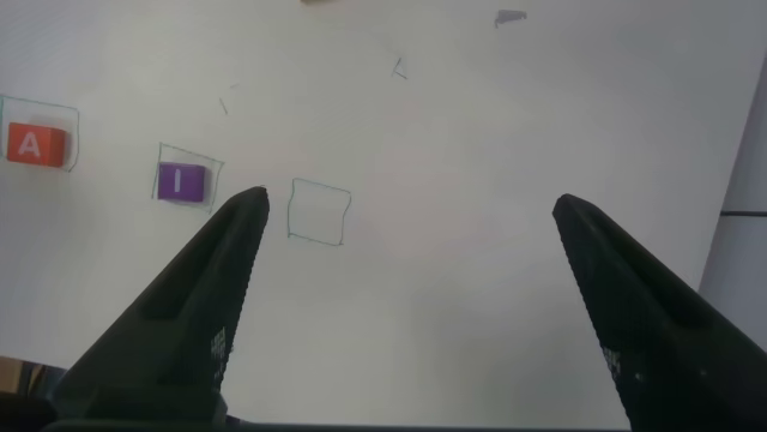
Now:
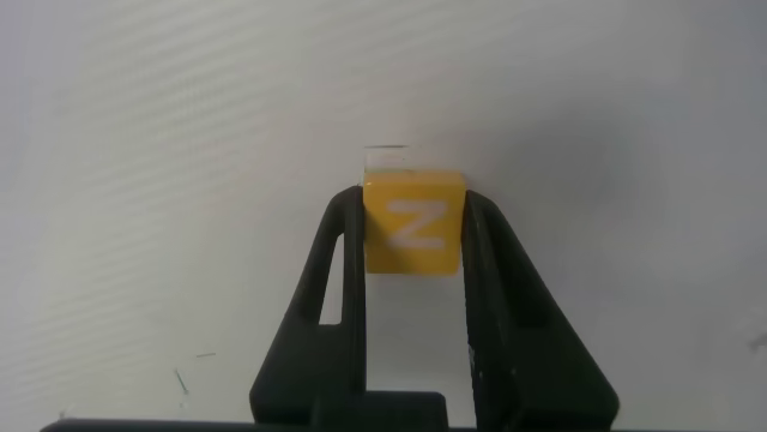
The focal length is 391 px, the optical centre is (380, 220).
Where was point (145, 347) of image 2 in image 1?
[203, 86]
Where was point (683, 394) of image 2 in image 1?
[474, 60]
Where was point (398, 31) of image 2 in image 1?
out of view
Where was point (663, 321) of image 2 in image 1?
[443, 19]
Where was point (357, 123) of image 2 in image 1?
out of view
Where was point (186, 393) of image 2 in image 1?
[225, 112]
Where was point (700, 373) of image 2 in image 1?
[476, 46]
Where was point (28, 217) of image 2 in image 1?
[148, 24]
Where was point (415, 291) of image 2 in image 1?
[325, 26]
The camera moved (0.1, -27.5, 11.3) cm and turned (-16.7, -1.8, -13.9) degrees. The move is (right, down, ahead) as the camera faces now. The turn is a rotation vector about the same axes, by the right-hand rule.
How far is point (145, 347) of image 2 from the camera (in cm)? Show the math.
Same point in image 1: (203, 86)
Lens distortion: small
Without the rotation = (203, 86) rotated by (16.7, 1.8, 13.9) degrees = (246, -103)
Parallax in y = -103 - 347 = -450 px
Pixels from centre = -103 - 220 = -323 px
Depth = (focal length * move down - pixels from centre * move ahead) / parallax = (391 * (-27.5) - (-323) * 11.3) / (-450) = (-10752.5 - (-3649.9)) / (-450) = -7102.6 / (-450) = 15.8 cm
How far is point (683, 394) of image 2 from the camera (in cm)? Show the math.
Same point in image 1: (474, 60)
Lens distortion: small
Without the rotation = (474, 60) rotated by (16.7, 1.8, 13.9) degrees = (563, -60)
Parallax in y = -60 - 394 = -454 px
Pixels from centre = -60 - 220 = -280 px
Depth = (focal length * move down - pixels from centre * move ahead) / parallax = (391 * (-27.5) - (-280) * 11.3) / (-454) = (-10752.5 - (-3164)) / (-454) = -7588.5 / (-454) = 16.7 cm
